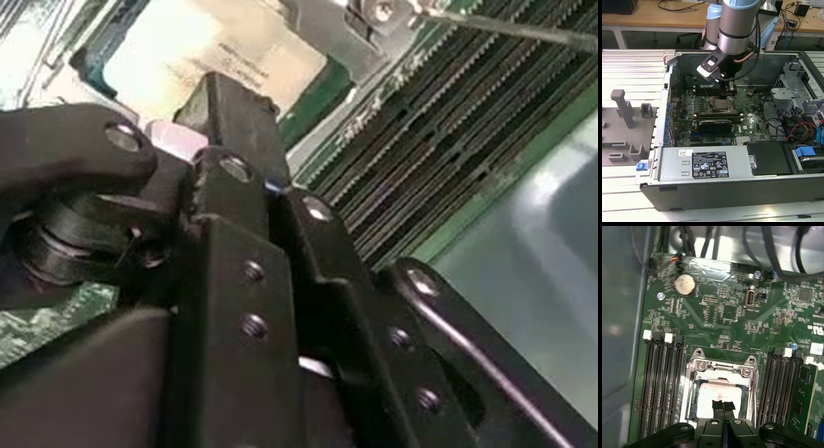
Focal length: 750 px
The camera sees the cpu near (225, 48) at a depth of 17.6 centimeters.
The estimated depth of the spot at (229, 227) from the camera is 10.0 centimeters.
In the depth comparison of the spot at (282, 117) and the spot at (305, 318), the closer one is the spot at (305, 318).
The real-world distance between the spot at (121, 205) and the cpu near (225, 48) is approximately 8.0 centimeters.
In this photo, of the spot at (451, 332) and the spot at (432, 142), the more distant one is the spot at (432, 142).
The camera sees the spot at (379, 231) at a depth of 22.0 centimeters.
